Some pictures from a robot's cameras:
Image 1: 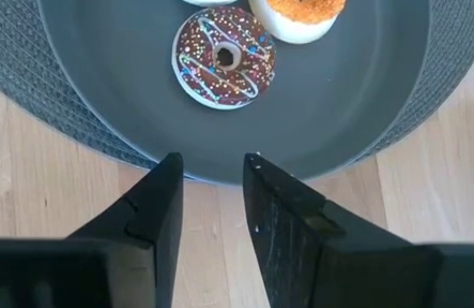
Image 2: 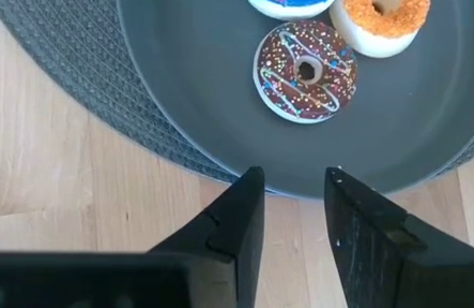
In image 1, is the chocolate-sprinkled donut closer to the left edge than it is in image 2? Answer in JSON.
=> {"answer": "yes"}
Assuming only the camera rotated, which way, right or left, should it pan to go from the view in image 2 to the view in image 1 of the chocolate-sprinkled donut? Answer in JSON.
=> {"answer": "right"}
